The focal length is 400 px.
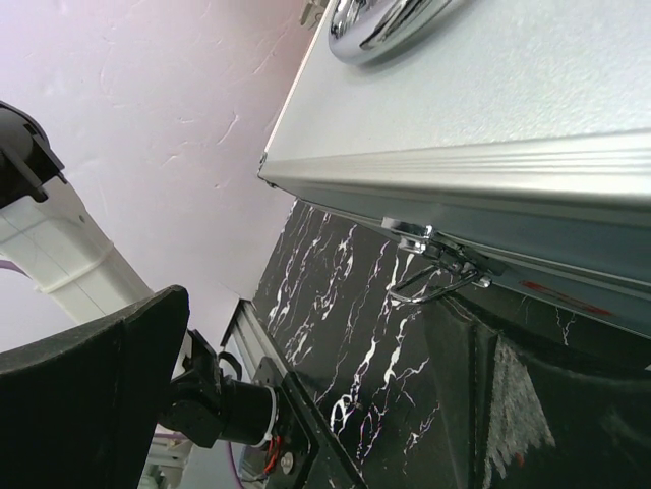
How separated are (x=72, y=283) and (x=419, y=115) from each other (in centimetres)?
32.0

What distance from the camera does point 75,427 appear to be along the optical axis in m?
0.078

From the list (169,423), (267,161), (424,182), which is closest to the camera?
(424,182)

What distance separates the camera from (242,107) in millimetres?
661

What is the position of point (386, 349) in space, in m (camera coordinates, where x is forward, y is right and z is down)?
(0.330, 0.049, 0.084)

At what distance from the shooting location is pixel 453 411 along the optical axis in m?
0.117

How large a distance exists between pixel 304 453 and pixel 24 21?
658 mm

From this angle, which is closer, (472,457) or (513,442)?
(513,442)

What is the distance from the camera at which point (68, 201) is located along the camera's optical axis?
312mm

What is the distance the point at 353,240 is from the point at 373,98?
32.6cm

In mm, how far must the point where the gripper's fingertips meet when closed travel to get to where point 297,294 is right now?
387

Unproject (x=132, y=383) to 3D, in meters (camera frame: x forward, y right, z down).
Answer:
(0.103, -0.050, 0.035)

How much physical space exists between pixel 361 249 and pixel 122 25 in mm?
494

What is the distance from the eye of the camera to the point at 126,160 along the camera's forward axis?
618mm

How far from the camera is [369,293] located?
38.2 centimetres

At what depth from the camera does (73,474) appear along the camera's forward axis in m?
0.079

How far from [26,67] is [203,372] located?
1.660ft

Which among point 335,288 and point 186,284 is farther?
point 186,284

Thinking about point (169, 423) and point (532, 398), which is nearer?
point (532, 398)

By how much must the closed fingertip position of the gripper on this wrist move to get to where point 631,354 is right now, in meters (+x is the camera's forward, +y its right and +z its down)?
(0.028, 0.145, 0.031)

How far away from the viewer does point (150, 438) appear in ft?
0.372

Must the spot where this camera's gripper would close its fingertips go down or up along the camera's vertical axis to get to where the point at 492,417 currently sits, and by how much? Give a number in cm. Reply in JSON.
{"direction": "down", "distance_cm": 2.2}

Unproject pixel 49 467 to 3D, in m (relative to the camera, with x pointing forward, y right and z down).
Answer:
(0.072, -0.050, 0.040)

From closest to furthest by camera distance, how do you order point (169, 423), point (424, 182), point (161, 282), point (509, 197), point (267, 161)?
1. point (509, 197)
2. point (424, 182)
3. point (267, 161)
4. point (169, 423)
5. point (161, 282)

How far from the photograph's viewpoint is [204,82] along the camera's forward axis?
634 mm

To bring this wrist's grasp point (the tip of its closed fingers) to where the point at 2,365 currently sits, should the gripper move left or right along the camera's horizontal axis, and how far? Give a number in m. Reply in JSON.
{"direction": "left", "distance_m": 0.050}
